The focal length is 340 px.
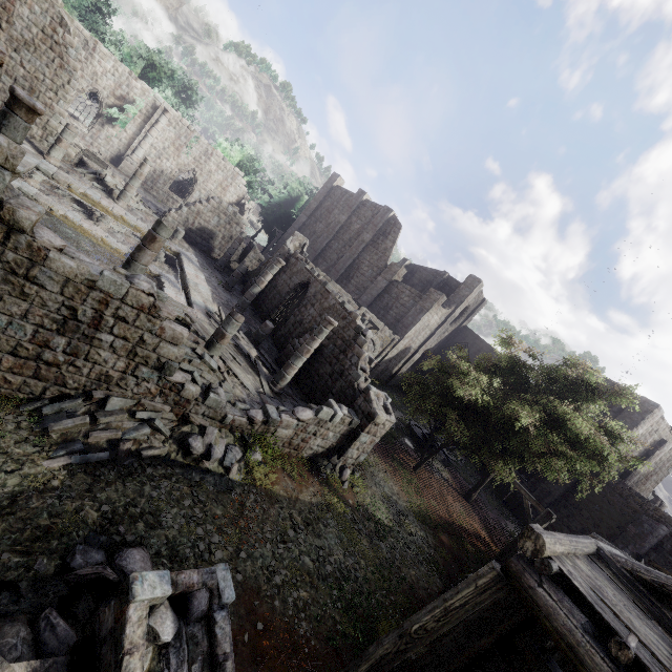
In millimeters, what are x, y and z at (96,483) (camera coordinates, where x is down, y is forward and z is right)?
(3067, 6984, -4987)

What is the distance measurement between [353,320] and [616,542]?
23.6m

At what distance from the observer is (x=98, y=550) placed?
5938 mm

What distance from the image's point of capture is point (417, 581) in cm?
1165

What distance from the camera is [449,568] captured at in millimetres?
13797

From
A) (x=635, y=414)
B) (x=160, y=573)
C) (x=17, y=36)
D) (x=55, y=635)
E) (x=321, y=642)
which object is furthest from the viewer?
(x=635, y=414)

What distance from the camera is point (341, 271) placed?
3481 cm

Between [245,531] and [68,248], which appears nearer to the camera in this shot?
[68,248]

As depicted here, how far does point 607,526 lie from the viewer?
2325 centimetres

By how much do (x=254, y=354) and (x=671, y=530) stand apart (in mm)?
27846

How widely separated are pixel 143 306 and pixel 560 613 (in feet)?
30.6

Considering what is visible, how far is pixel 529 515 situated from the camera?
11.6 m

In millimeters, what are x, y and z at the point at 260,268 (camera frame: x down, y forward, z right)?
(-5156, 25578, -5715)

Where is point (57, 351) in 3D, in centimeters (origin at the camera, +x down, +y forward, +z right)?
(33, 723, -600)

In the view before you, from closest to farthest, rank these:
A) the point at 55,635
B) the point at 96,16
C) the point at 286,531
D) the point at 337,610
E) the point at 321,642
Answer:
the point at 55,635
the point at 321,642
the point at 337,610
the point at 286,531
the point at 96,16

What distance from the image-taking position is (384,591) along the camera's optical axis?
9945mm

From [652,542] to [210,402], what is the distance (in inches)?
1121

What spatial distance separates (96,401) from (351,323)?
36.4 ft

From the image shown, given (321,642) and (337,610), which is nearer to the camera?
(321,642)

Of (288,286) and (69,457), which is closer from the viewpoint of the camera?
(69,457)

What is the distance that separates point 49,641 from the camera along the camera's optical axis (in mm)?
4352

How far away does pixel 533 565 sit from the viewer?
17.9 ft

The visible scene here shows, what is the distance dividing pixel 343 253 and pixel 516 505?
28.0 m
